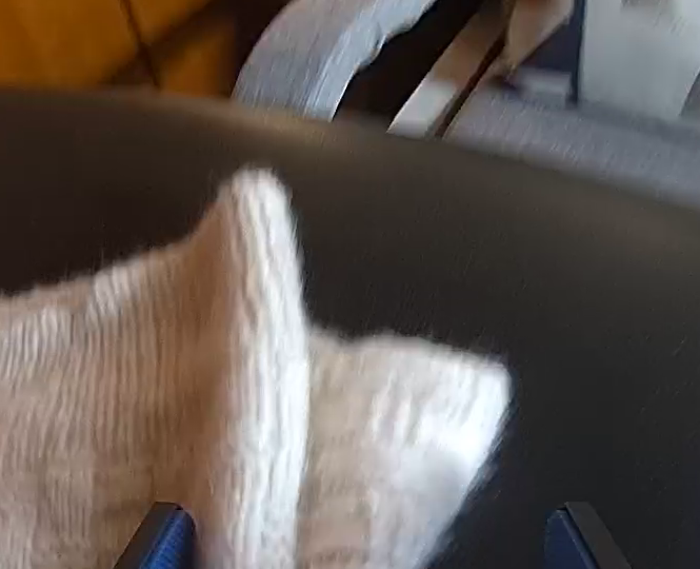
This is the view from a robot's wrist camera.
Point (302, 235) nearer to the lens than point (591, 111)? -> Yep.
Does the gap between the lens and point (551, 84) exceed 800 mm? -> Nope.
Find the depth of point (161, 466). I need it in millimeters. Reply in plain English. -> The depth is 156 mm.
